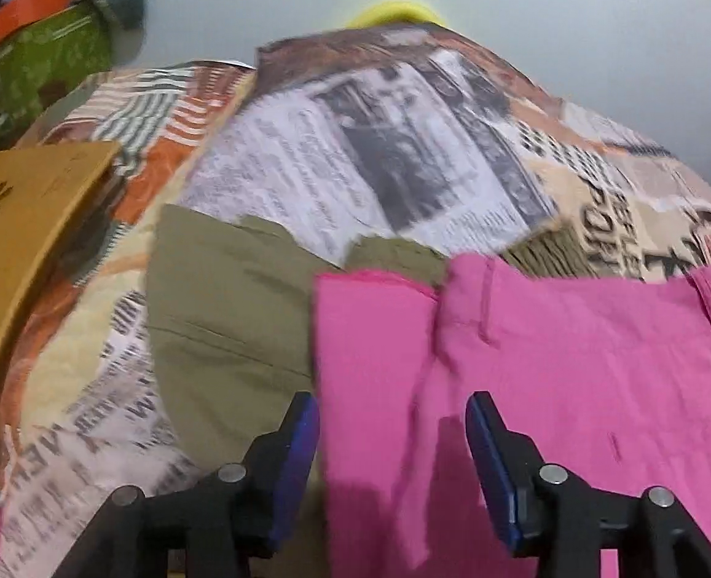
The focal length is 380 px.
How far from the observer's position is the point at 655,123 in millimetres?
1038

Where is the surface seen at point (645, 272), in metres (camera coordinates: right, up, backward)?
(0.265, 0.019, -0.274)

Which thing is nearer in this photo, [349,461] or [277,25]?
[349,461]

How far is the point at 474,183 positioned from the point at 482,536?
26.6 centimetres

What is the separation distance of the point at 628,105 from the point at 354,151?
1362mm

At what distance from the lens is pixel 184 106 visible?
0.504 metres

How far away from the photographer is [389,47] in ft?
1.128

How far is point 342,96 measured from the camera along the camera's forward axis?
32.0cm

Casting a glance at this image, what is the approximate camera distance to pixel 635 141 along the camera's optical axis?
37.6 centimetres

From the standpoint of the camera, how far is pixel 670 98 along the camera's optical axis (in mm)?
932

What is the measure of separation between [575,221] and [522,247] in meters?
0.106

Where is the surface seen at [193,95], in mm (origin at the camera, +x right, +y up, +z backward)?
(-268, 312, -516)

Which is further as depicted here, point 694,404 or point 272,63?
point 272,63

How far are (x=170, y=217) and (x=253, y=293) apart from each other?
0.198ft

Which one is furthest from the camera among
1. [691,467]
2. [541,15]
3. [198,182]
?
[541,15]

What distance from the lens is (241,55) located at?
3.363 ft

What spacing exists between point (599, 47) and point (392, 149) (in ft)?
3.876

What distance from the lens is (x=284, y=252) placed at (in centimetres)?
20.8

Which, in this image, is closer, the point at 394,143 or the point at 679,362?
the point at 679,362

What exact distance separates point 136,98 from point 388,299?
0.583 m

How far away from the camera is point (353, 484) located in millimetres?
128

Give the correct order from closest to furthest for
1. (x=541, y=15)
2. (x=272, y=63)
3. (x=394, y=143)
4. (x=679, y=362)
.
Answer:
(x=679, y=362) → (x=394, y=143) → (x=272, y=63) → (x=541, y=15)

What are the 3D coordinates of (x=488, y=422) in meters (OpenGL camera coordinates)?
(0.035, -0.036, -0.093)
